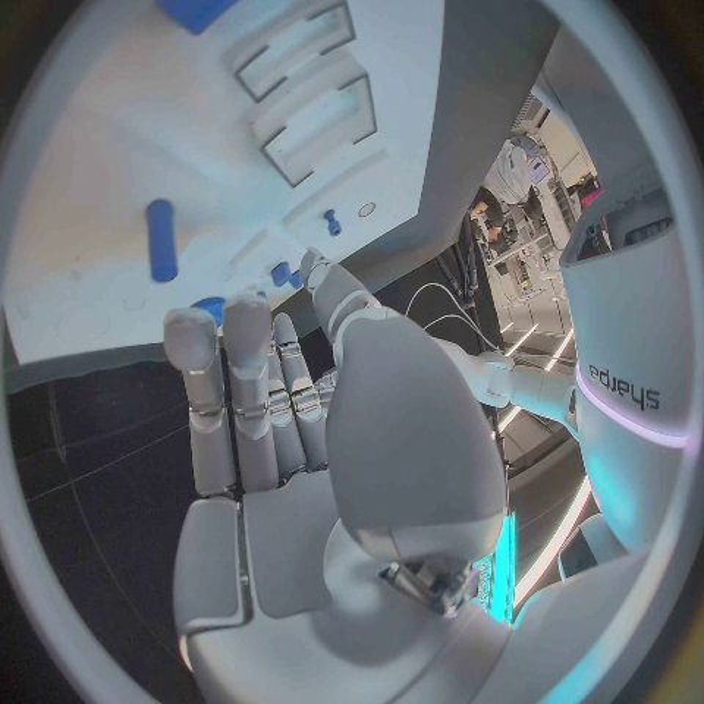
Prompt: Identify whichever of the surface at <229, 204> and the surface at <470, 373> lies farther from the camera.
Response: surface at <470, 373>

Prompt: I'm trying to figure out if the surface at <216, 316> or the surface at <453, 145> is closer to the camera. Which?
Response: surface at <453, 145>

Prompt: Tell me the distance from the viewpoint to the surface at <519, 277>. Use meters. Leave out the unit.
Response: 2.730

